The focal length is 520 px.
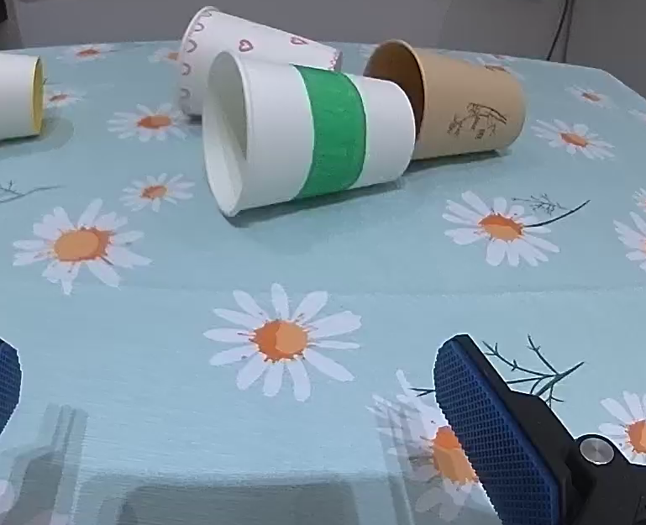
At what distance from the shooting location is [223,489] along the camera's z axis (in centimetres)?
13.5

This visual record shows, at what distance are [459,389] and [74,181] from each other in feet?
0.76

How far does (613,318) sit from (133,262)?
21.1 cm

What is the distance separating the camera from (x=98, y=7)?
2.899 ft

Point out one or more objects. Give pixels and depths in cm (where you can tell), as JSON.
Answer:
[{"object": "brown cup", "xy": [460, 112], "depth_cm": 26.1}, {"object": "heart-print cup", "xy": [239, 47]}, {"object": "green band", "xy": [337, 132]}]

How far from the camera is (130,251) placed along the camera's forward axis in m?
0.21

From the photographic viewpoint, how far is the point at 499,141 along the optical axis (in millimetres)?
294

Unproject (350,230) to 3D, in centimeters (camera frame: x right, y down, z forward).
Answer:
(1.3, -1.4, 23.8)

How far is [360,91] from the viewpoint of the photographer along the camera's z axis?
230 mm

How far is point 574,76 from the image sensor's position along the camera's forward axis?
483 mm

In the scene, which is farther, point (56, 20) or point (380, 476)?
point (56, 20)

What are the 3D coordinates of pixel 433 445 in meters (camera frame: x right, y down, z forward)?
(0.036, 0.057, 0.153)

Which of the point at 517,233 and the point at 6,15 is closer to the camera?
the point at 517,233

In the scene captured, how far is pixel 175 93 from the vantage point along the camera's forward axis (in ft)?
1.17

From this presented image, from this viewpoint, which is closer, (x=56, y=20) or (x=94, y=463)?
(x=94, y=463)

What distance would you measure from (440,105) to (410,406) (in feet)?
0.51

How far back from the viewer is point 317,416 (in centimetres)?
15.9
